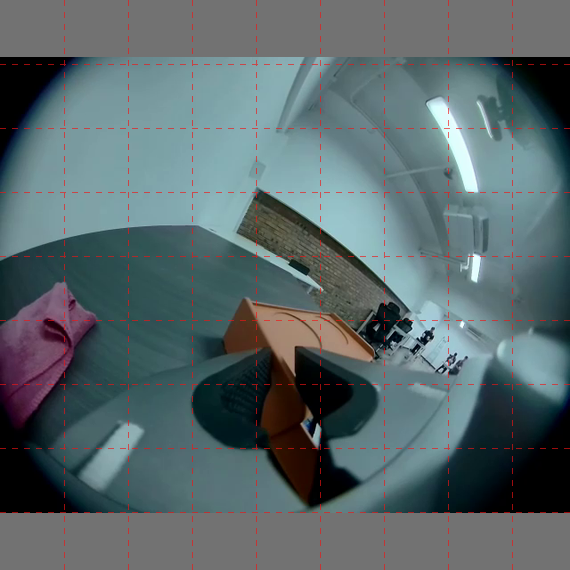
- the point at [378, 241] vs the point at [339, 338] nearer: the point at [339, 338]
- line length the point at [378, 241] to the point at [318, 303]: 1.50 metres
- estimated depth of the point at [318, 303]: 2.33 metres
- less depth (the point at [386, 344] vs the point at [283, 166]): the point at [283, 166]
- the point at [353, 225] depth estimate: 1.77 metres
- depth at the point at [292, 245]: 1.84 metres
